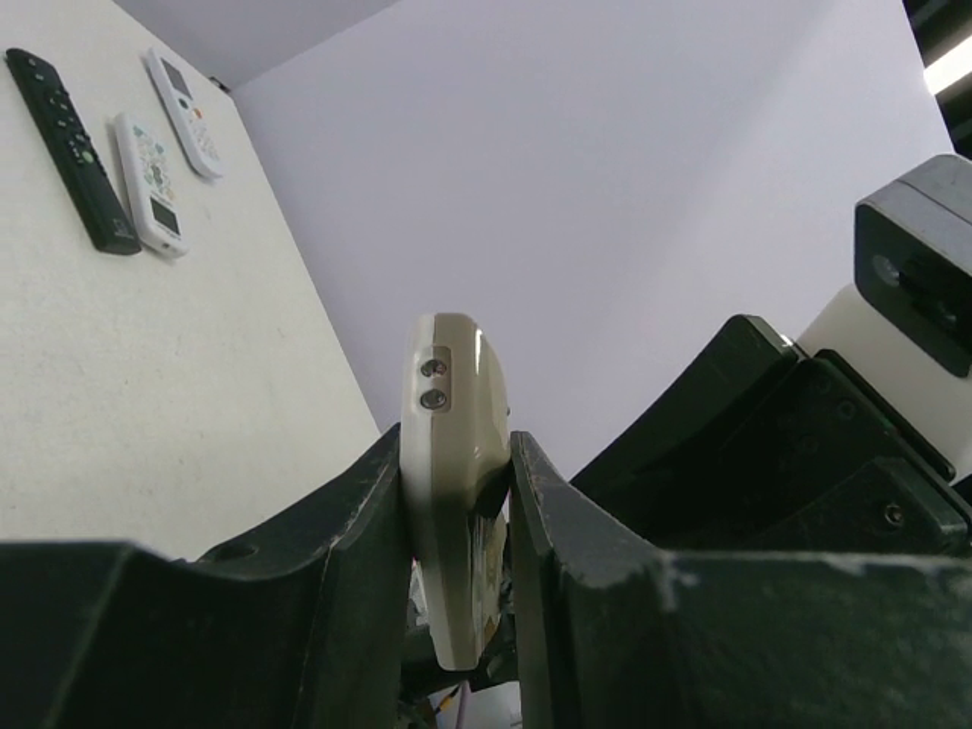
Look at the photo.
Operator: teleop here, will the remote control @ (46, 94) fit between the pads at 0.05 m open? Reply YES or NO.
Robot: YES
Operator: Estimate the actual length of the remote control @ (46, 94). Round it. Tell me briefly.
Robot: It measures roughly 0.15 m.
